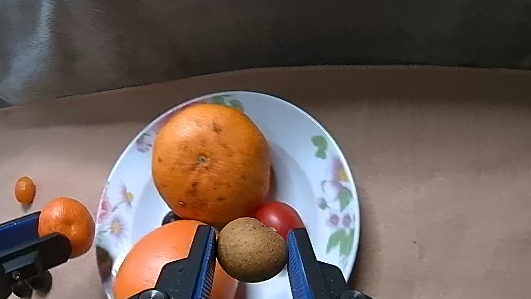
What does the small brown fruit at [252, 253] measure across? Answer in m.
approx. 0.026 metres
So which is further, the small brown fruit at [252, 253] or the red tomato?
the red tomato
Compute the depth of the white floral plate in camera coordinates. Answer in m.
approx. 0.195 metres
